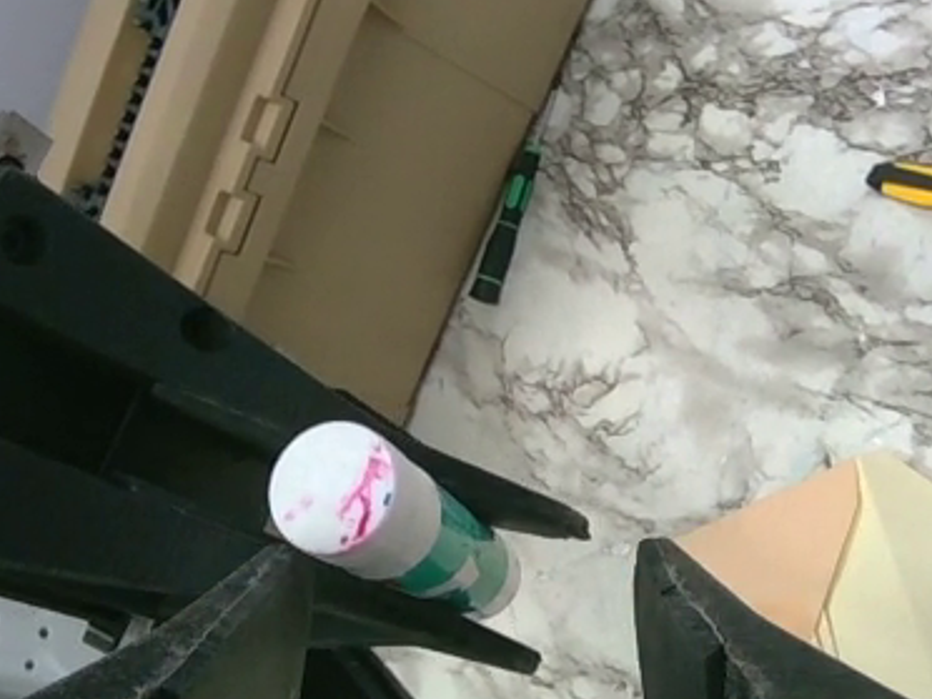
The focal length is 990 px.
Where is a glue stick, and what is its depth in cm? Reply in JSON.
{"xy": [354, 502], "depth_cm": 13.7}
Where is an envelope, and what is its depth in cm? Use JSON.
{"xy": [865, 559], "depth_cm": 40.7}
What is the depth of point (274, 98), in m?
0.470
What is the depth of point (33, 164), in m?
0.175
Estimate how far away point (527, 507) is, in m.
0.195
